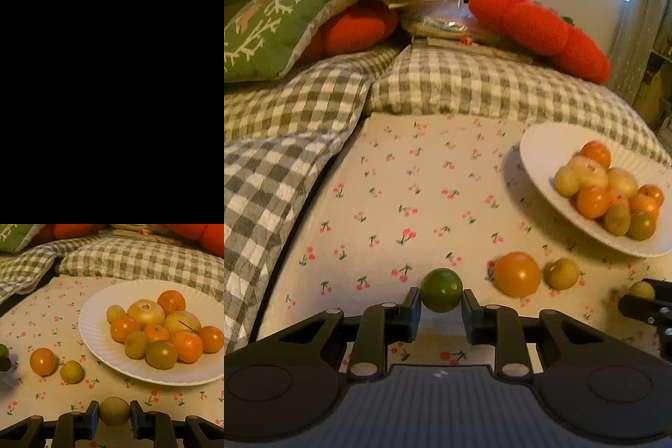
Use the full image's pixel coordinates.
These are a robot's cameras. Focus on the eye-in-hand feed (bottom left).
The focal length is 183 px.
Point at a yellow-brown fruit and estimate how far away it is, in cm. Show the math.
Location: (114, 410)
Edges: (114, 396), (114, 426)
Span in the image = 426 − 396 = 30 px
Physical span ≈ 2.3 cm
Distance from the camera = focal length × physical span ÷ span in the image = 183 × 2.3 ÷ 30 = 14.0 cm
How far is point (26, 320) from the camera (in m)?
0.296
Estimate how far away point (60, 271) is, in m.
0.404
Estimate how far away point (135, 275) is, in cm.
35.7
